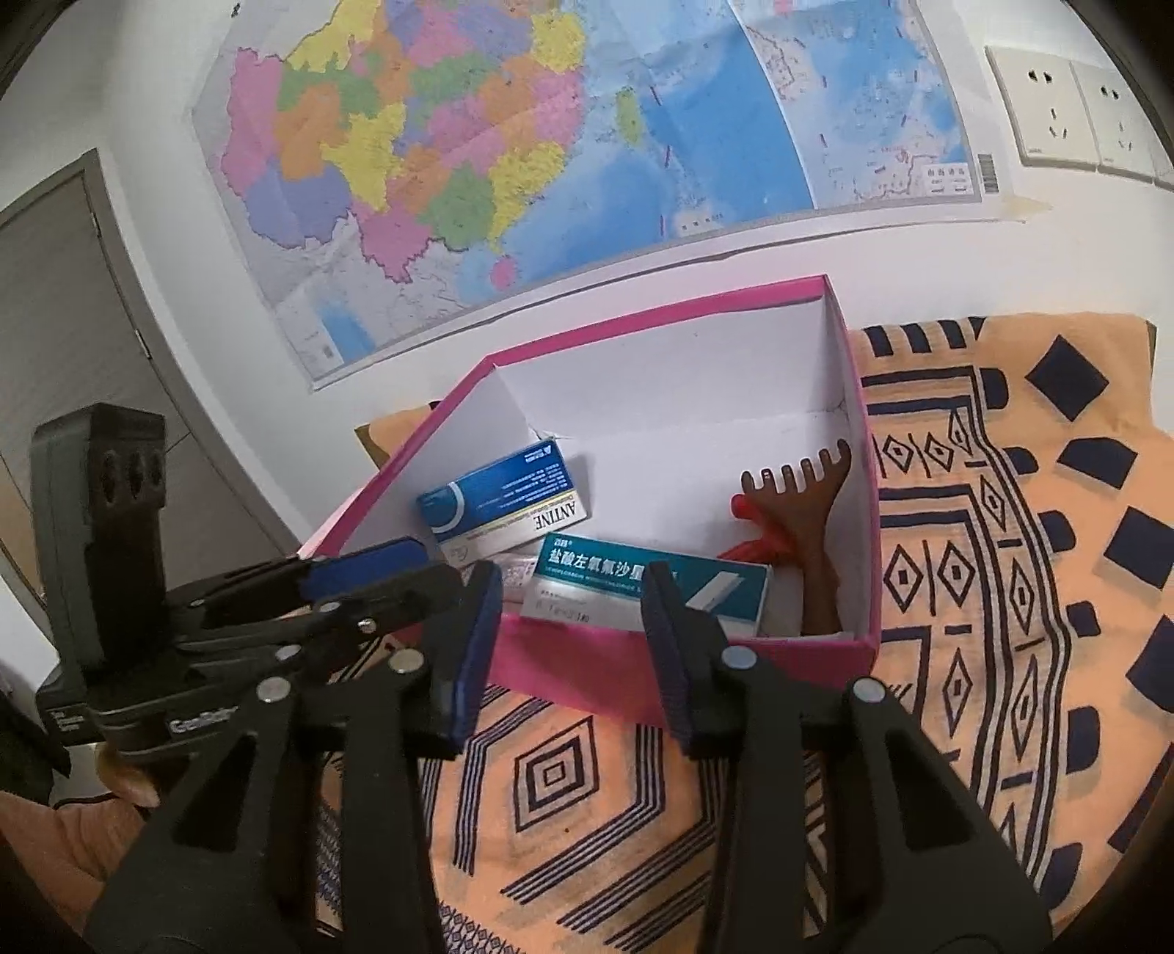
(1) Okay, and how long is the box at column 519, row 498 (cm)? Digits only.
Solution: 10.7
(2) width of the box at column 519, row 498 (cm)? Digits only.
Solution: 6.0
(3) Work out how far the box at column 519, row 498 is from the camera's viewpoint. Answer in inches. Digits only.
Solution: 12.2
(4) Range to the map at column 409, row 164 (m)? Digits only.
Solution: 0.350
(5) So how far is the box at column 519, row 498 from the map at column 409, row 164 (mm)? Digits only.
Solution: 339
